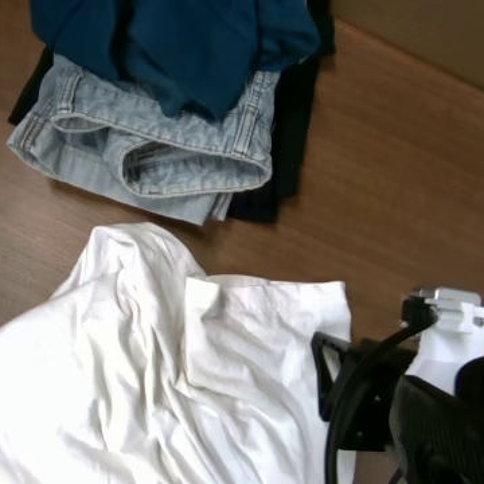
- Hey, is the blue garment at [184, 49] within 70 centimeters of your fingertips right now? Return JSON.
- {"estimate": true}
